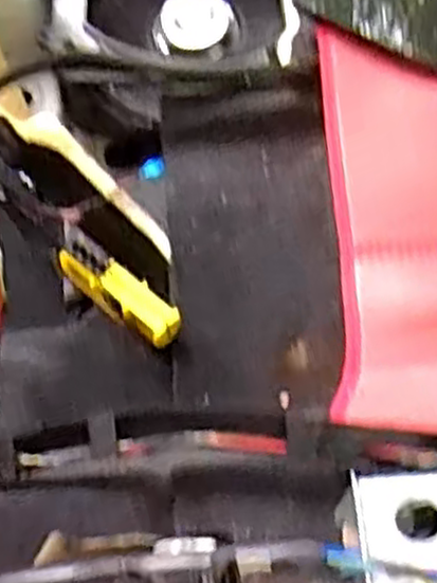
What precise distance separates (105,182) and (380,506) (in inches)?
12.38

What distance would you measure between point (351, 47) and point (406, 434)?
0.316 m

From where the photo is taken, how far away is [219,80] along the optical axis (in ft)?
2.088

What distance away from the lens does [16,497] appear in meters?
0.448

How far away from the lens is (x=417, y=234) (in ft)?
1.769

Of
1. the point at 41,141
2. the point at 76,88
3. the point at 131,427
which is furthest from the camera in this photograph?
the point at 76,88

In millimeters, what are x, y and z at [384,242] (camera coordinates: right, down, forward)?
(109, -31, 536)

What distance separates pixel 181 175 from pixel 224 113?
0.064m

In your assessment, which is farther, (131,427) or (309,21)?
(309,21)

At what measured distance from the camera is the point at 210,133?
0.635 m

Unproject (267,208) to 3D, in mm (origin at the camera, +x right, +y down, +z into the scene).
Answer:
(36, -60, 602)

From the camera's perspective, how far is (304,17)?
2.070 ft

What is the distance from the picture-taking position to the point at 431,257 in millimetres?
532

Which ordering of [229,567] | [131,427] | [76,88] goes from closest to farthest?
[229,567]
[131,427]
[76,88]

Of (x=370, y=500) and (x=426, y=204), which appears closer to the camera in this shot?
(x=370, y=500)

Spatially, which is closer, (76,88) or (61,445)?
(61,445)

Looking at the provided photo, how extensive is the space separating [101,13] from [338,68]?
267 mm

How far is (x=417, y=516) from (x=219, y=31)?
19.69 inches

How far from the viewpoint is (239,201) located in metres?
0.606

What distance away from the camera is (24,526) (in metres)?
0.440

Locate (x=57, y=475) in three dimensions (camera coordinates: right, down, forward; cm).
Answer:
(-9.1, 10.4, 45.4)

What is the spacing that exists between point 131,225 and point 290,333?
13.3 centimetres

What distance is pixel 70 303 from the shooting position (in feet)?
1.970
